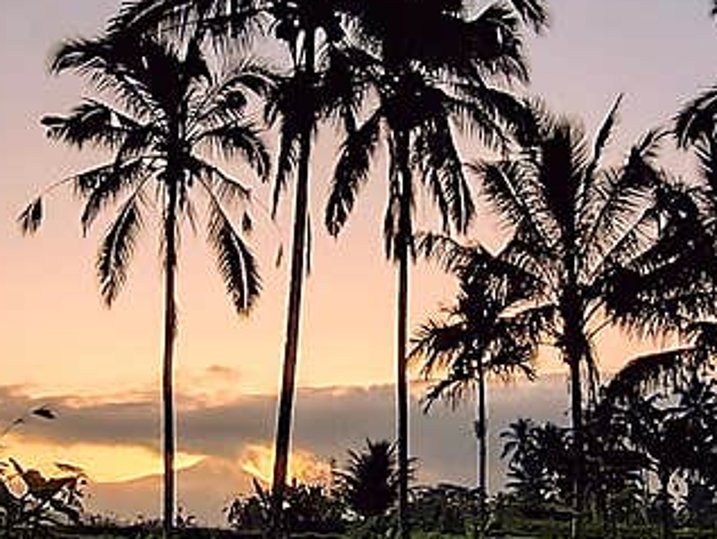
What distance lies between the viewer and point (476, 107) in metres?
27.8

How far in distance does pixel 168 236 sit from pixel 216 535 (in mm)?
17315

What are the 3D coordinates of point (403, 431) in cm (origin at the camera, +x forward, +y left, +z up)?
(3173, -86, -316)

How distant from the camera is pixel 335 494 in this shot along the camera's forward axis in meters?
49.5

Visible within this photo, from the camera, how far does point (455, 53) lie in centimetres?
2490

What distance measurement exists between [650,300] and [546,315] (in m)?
2.01

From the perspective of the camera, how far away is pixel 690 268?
107ft

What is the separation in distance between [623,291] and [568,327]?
49.9 inches

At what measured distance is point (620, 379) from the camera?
1260 inches

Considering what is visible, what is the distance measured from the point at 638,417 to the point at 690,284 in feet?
21.0

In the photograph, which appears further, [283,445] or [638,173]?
[638,173]

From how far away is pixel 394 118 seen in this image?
25.9 metres

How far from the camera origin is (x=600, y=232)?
32626 mm

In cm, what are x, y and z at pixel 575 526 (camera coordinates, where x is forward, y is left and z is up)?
(3105, -404, -484)

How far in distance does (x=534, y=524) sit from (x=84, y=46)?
24532 millimetres

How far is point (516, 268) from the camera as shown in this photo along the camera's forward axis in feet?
108

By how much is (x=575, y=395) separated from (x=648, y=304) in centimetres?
230

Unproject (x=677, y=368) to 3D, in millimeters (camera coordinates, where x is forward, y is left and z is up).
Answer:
(32070, -6072, -1902)

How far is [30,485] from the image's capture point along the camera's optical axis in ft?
51.8

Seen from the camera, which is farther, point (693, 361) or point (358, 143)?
point (693, 361)
